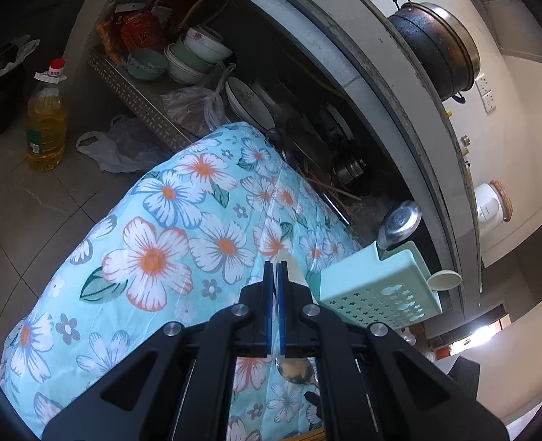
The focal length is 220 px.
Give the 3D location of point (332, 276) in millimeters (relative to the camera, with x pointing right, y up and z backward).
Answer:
(76, -69, -256)

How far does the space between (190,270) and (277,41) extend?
80.8 cm

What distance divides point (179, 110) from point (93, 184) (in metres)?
0.412

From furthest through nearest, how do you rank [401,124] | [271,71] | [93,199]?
[271,71] > [93,199] > [401,124]

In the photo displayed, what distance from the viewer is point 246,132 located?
34.5 cm

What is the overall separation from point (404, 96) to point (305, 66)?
0.523 metres

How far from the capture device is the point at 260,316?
0.259 feet

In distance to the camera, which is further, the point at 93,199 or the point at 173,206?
the point at 93,199

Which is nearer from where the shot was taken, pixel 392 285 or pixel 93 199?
pixel 392 285

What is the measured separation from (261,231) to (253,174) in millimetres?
88

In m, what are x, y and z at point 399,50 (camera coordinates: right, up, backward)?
(0.169, 0.224, -0.183)

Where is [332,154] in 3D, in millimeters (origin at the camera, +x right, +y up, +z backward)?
(233, 250, -770)

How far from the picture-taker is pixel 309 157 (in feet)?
1.801

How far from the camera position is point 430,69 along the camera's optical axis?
0.959 feet

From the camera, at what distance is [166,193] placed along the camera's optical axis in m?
0.178

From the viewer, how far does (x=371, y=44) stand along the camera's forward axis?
188 millimetres

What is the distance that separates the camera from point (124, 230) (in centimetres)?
13.4

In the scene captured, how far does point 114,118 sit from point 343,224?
930 mm

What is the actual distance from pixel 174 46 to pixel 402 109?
0.580 metres

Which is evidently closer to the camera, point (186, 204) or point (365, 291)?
point (186, 204)

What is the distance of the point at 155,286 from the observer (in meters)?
0.127

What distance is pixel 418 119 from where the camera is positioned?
0.234 m

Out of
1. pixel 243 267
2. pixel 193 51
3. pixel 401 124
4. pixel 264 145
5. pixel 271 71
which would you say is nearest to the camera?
pixel 243 267
